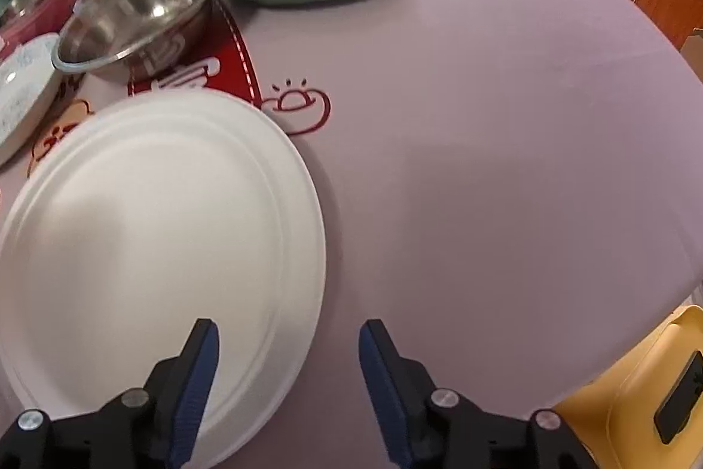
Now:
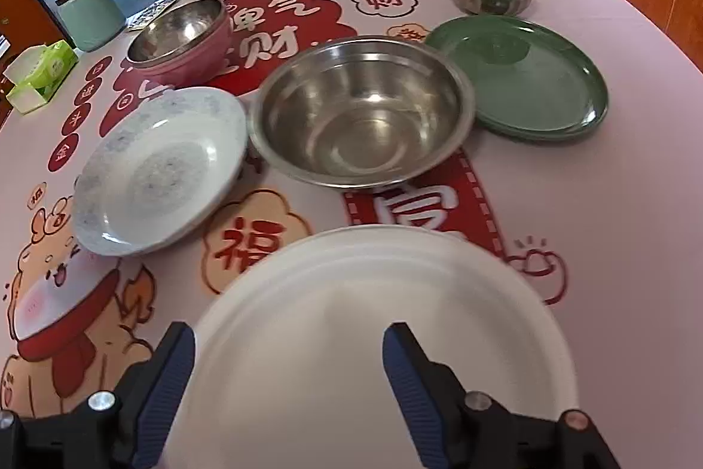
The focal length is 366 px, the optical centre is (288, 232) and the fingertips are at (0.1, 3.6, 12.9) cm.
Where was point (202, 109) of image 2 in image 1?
[44, 54]
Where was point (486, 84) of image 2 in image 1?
out of view
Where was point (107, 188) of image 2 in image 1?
out of view
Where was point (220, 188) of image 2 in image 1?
[35, 102]
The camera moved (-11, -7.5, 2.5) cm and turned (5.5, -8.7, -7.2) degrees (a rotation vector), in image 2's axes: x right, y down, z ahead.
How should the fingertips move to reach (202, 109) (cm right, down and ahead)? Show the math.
Match in image 1: (44, 54)
Lens distortion: too large to triangulate
Estimated depth ≈ 32.1 cm
Right of the camera ≈ -8.0 cm
Down from the camera ≈ -11.5 cm
Offset = (right, down, depth) - fingertips = (-8.0, -11.5, 32.1) - (0.1, 3.6, 12.9) = (-8.1, -15.1, 19.2) cm
Is that point where the fingertips would close? no
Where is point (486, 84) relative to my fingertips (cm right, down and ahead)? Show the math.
Match in image 1: out of view, so can't triangulate
Estimated depth ≈ 25.9 cm
Right of the camera ≈ 16.8 cm
Down from the camera ≈ -12.6 cm
Offset = (right, down, depth) - fingertips = (16.8, -12.6, 25.9) - (0.1, 3.6, 12.9) = (16.7, -16.2, 13.0) cm
Is that point where the fingertips would close? no
